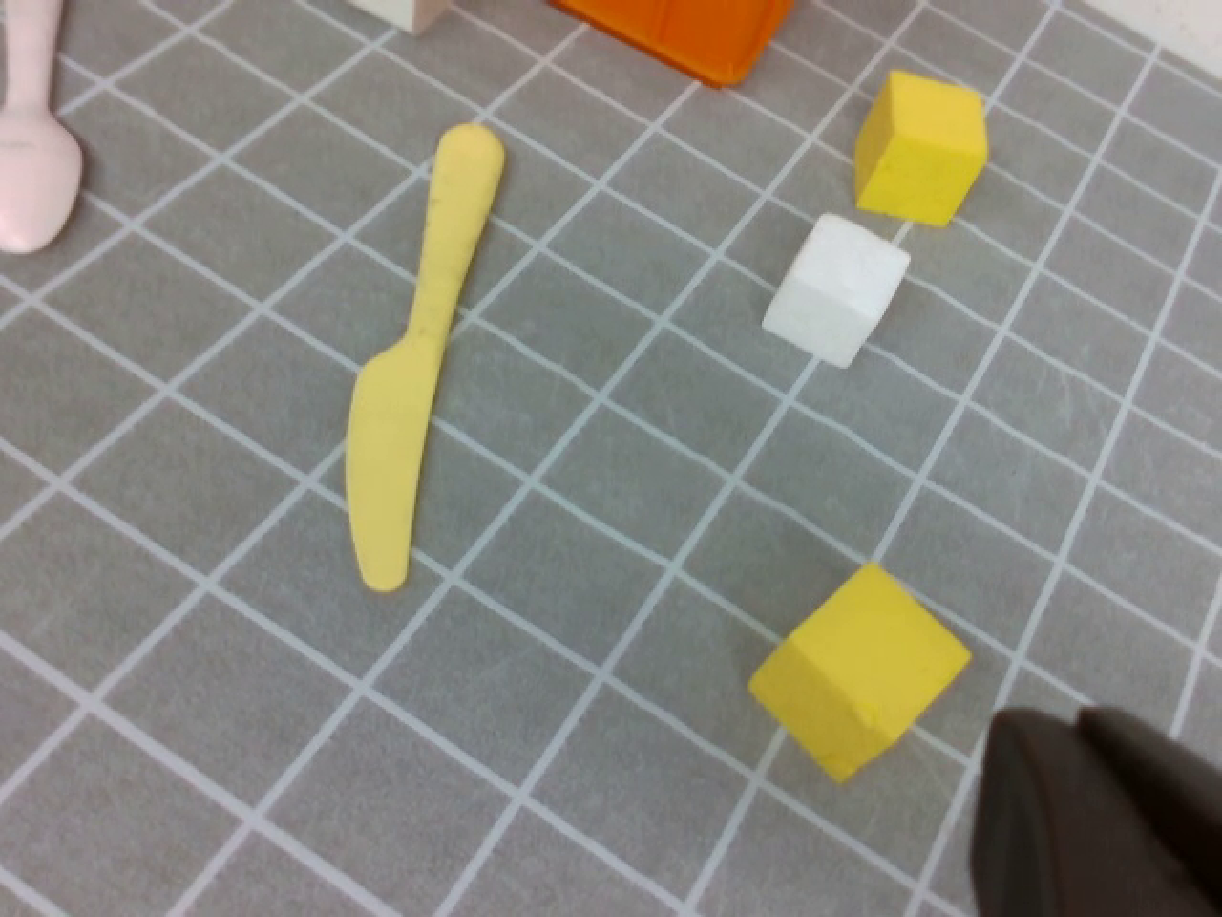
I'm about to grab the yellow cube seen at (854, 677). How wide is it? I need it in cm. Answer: 3.4 cm
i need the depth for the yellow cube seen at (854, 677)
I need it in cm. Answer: 28.0 cm
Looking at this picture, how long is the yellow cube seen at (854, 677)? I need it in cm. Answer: 4.7 cm
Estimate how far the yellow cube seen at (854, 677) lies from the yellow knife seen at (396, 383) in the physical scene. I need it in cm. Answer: 15.3 cm
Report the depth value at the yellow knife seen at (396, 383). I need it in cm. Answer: 33.5 cm
